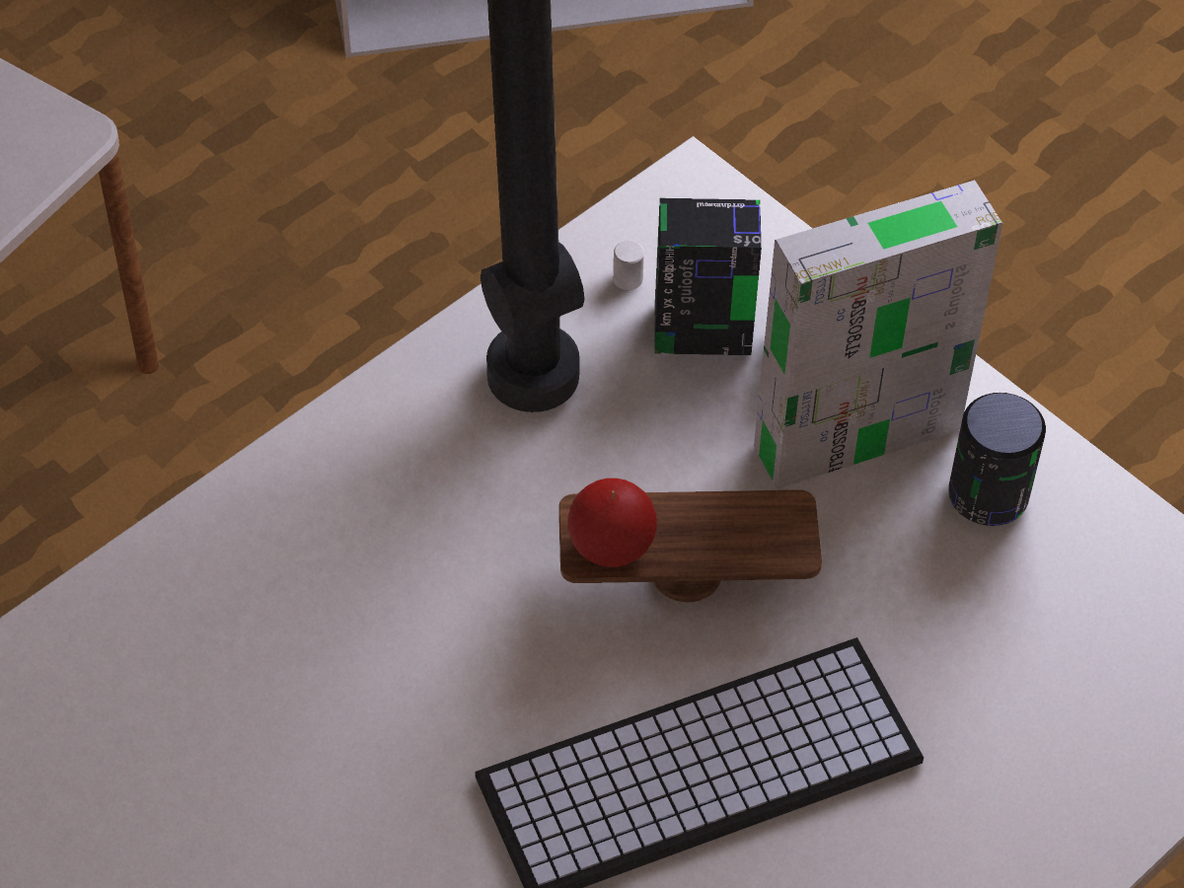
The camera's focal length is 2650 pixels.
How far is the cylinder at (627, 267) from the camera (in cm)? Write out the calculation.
True size ≈ 4.8 cm
Endpoints: (627, 289), (629, 241)
Apparent size = √((629 − 627)² + (289 − 241)²) = 48 px
Depth = focal length × true size ÷ apparent size = 2650 × 4.8 ÷ 48 = 265.0 cm
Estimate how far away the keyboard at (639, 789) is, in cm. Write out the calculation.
True size ≈ 35.8 cm
Endpoints: (502, 838), (892, 701)
Apparent size = √((892 − 502)² + (838 − 701)²) = 413 px
Depth = focal length × true size ÷ apparent size = 2650 × 35.8 ÷ 413 = 229.7 cm
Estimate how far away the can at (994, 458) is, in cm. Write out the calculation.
True size ≈ 12.5 cm
Endpoints: (979, 523), (1011, 394)
Apparent size = √((1011 − 979)² + (523 − 394)²) = 133 px
Depth = focal length × true size ÷ apparent size = 2650 × 12.5 ÷ 133 = 249.1 cm
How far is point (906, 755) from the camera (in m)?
2.25
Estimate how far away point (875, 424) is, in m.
2.41
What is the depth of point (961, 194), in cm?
225.5
